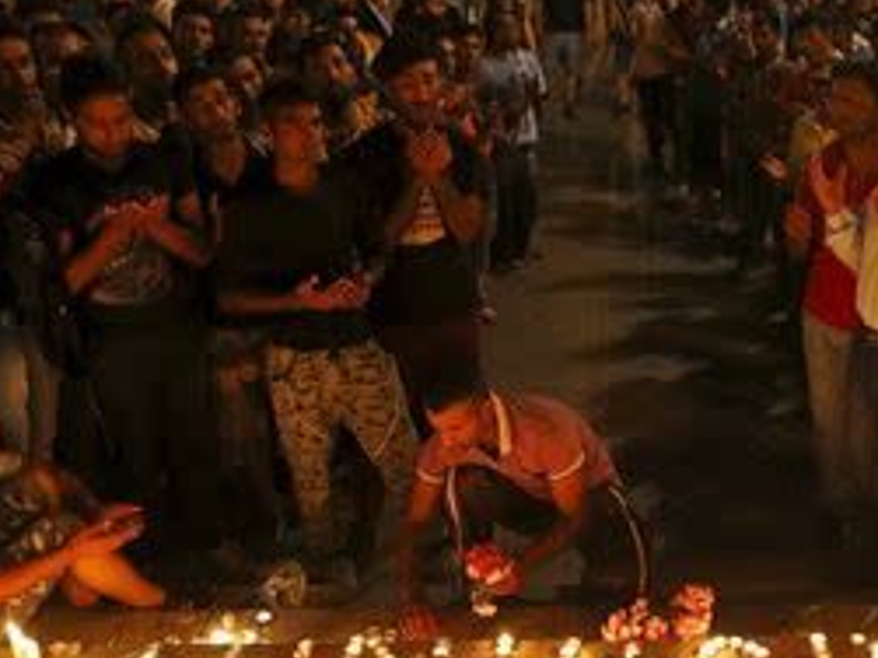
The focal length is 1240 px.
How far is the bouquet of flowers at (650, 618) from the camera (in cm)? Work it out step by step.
Edges: (605, 618), (715, 613)
Real size ~ 30.8 cm
Size in the image = sqrt((715 - 605)**2 + (618 - 613)**2) = 110 px
Distance = focal length * real size / size in the image = 1240 * 30.8 / 110 = 347.2 cm
